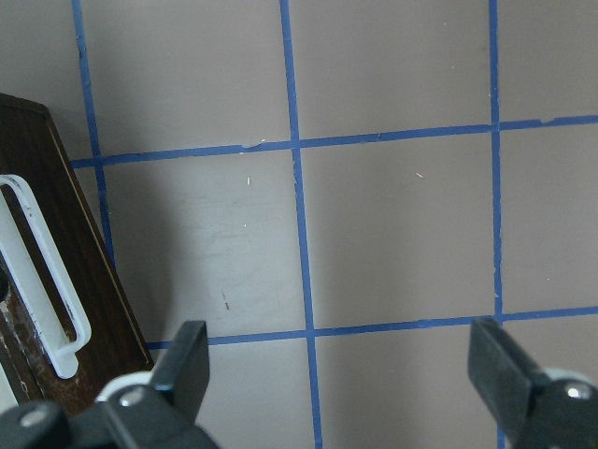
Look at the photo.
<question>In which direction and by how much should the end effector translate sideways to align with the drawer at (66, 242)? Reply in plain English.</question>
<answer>Estimate: 27.1cm left.</answer>
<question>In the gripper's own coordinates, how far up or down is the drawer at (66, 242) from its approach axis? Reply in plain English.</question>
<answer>Move the gripper 4.4cm down.</answer>
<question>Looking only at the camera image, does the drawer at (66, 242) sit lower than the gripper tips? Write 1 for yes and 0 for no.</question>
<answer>0.</answer>
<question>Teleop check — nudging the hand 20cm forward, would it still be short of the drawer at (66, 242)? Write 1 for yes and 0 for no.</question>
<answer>1</answer>
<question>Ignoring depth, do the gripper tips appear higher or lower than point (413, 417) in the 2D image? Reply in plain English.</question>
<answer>The gripper tips are higher in the 2D image.</answer>
